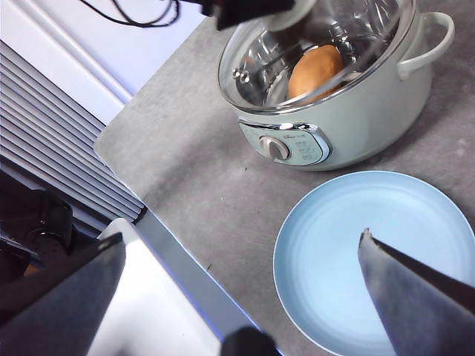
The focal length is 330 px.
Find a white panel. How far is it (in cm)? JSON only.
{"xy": [164, 297], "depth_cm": 47.6}
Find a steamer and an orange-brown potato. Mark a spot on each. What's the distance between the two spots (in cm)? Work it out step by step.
Steamer: pixel (349, 133), depth ≈ 36.5 cm
Orange-brown potato: pixel (315, 70), depth ≈ 40.5 cm
Offset in the image plane ≈ 8.6 cm
Depth offset = 40.5 − 36.5 = 4.0 cm
Straight-line distance = √(offset in the image plane² + depth offset²) = √(8.6² + 4.0²) = 9.5 cm
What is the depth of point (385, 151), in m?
0.419
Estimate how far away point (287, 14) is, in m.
0.368
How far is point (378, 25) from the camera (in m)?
0.411
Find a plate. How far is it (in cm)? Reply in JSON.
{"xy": [326, 252], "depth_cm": 38.4}
